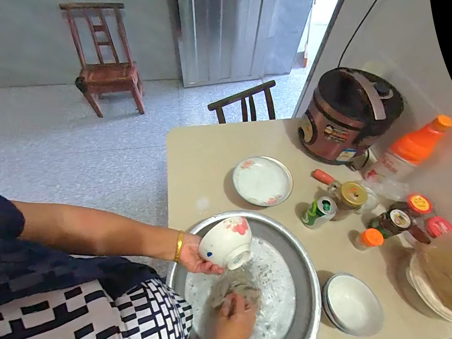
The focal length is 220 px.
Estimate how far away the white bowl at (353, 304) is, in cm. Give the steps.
Edge pixels: (352, 275), (352, 336)
Physical span ≈ 14.4 cm
Span in the image = 336 - 275 = 61 px
Depth = focal length × physical span / span in the image = 220 × 14.4 / 61 = 51.9 cm
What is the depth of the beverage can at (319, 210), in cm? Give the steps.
Edge pixels: (302, 222), (335, 202)
Physical span ≈ 11.6 cm
Span in the image = √((335 - 302)² + (222 - 202)²) = 39 px
Depth = focal length × physical span / span in the image = 220 × 11.6 / 39 = 65.4 cm
